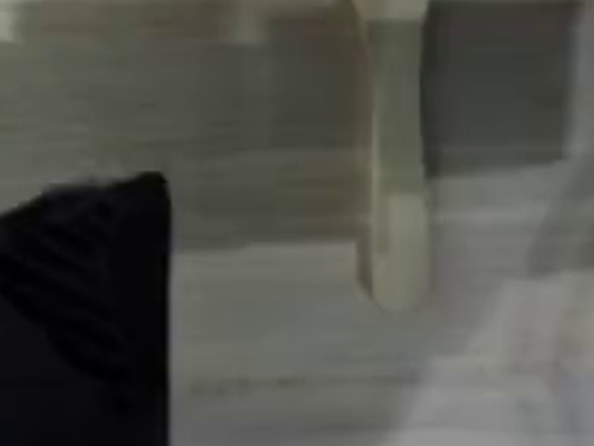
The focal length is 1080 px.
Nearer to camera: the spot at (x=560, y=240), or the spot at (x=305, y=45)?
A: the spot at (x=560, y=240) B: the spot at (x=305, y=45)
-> B
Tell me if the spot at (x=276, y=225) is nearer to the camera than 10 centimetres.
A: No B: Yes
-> A
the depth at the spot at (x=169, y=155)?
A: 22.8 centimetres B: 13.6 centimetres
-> A
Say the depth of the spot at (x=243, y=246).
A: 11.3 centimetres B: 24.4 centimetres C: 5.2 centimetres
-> B
